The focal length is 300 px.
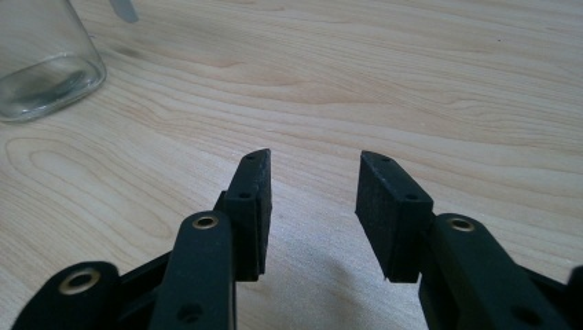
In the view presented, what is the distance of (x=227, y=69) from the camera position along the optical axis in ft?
0.73

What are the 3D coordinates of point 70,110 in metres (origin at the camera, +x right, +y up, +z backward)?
(-0.144, 0.035, -0.194)

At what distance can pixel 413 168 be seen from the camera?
163 millimetres

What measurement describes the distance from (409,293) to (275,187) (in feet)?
0.25

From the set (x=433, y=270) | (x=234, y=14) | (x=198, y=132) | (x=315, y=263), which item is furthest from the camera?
(x=234, y=14)

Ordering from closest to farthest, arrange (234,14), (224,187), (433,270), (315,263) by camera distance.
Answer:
1. (433,270)
2. (315,263)
3. (224,187)
4. (234,14)

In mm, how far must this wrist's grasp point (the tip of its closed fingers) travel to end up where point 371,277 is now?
50

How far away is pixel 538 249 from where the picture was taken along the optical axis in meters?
0.13

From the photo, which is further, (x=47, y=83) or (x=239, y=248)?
(x=47, y=83)

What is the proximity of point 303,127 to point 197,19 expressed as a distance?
17.0cm

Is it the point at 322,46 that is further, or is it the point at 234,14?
the point at 234,14

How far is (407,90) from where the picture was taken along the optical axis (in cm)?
20.5

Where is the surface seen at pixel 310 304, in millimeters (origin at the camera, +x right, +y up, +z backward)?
(8, -56, -120)

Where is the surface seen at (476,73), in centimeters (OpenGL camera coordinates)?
(13.6, 6.7, -21.8)

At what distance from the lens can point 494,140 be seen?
0.17 meters

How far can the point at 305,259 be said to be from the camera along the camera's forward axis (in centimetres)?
13.1

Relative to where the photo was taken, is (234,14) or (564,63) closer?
(564,63)

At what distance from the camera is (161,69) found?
0.731 feet

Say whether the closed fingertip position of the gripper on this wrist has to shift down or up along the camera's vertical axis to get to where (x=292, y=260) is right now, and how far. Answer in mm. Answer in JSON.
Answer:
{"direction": "down", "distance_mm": 36}

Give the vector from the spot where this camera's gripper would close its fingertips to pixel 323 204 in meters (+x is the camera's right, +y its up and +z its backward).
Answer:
(0.007, -0.013, -0.037)

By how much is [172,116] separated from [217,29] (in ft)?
0.37

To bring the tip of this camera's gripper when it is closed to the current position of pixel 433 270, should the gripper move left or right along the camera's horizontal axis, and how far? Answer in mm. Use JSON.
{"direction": "right", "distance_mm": 23}

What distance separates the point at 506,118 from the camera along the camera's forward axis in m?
0.19

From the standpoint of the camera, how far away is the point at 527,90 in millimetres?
206

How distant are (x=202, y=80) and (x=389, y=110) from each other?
131 mm

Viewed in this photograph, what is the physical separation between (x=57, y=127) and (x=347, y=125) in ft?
0.59

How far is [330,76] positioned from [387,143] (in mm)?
72
